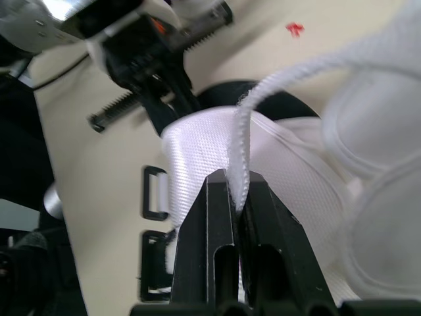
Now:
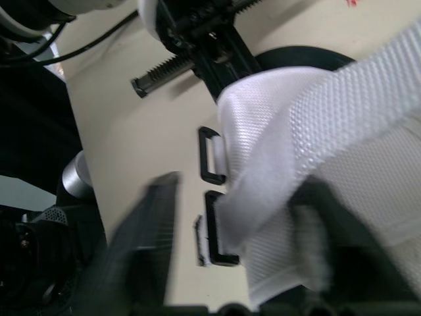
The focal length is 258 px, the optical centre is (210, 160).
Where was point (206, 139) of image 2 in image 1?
[151, 177]
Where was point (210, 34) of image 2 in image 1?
[155, 76]
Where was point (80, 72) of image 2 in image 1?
[52, 101]
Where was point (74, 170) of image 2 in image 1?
[54, 193]
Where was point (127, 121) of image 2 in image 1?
[96, 150]
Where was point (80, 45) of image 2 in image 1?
[52, 74]
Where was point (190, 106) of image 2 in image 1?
[152, 135]
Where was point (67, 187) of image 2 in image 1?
[48, 209]
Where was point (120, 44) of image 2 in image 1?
[88, 73]
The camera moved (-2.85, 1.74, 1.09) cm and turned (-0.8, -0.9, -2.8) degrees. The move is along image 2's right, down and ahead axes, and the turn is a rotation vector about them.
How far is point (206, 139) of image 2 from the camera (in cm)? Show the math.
Match in image 1: (151, 177)
Lens distortion: small
Corrected for the turn = (151, 177) rotated by (0.8, 0.9, 2.8) degrees = (155, 171)
Shift in x = 155 − 206 = -51 px
Pixels from centre = 155 − 210 = -55 px
Depth = (focal length × move right − pixels from centre × move ahead) ÷ shift = (258 × (-2.85) − (-55) × 1.09) ÷ (-51) = (-735.3 − (-59.95)) ÷ (-51) = -675.35 ÷ (-51) = 13.2 cm
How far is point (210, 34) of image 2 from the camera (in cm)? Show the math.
Match in image 1: (155, 76)
Lens distortion: small
Corrected for the turn = (155, 76) rotated by (0.8, 0.9, 2.8) degrees = (163, 70)
Shift in x = 163 − 210 = -47 px
Pixels from centre = 163 − 210 = -47 px
Depth = (focal length × move right − pixels from centre × move ahead) ÷ shift = (258 × (-2.85) − (-47) × 1.09) ÷ (-47) = (-735.3 − (-51.23)) ÷ (-47) = -684.07 ÷ (-47) = 14.6 cm
